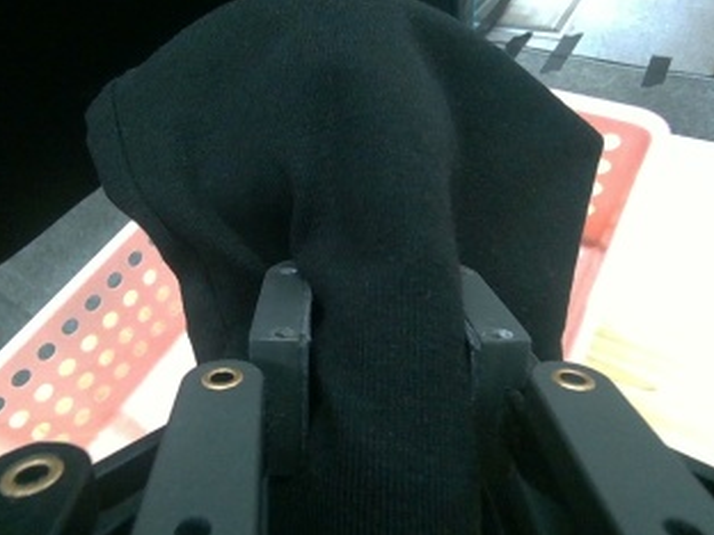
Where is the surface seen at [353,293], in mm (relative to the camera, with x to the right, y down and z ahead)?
(-1, 4, 79)

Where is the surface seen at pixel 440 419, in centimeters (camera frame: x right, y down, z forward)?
(1.1, 2.1, 7.0)

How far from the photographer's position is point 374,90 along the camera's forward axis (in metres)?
0.088

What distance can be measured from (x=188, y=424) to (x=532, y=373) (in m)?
0.048

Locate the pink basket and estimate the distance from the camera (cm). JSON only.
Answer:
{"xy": [81, 362], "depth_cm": 24.1}

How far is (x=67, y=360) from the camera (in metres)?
0.233

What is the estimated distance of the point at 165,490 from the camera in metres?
0.050

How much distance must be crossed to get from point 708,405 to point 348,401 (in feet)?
0.782

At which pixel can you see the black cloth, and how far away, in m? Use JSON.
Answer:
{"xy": [358, 186], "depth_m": 0.084}

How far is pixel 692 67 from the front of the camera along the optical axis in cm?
136.4

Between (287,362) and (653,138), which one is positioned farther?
(653,138)

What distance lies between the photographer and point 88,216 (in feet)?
4.524

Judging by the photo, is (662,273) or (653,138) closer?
(653,138)

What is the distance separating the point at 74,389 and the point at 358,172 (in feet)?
0.745

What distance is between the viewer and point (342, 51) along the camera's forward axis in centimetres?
9.1

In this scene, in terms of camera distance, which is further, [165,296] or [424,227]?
[165,296]

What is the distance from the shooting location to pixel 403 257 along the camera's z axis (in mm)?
78

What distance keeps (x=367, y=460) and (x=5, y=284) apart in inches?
59.72

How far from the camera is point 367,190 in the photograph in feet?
0.272
